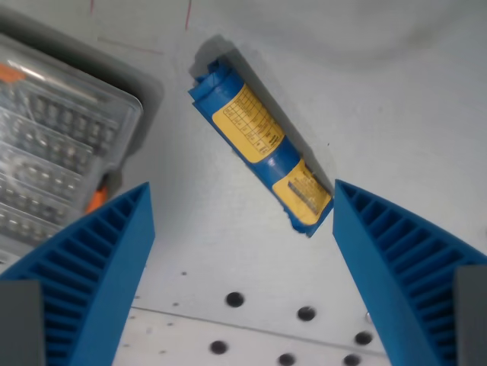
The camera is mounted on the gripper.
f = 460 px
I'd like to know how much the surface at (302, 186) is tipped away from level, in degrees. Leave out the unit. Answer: 12
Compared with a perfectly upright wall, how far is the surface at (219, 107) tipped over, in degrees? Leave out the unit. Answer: 71
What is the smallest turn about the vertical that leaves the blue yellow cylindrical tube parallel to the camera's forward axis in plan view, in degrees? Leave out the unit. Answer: 35
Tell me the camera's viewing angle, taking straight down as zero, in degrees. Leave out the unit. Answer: 24
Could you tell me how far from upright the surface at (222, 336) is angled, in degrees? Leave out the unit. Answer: 90
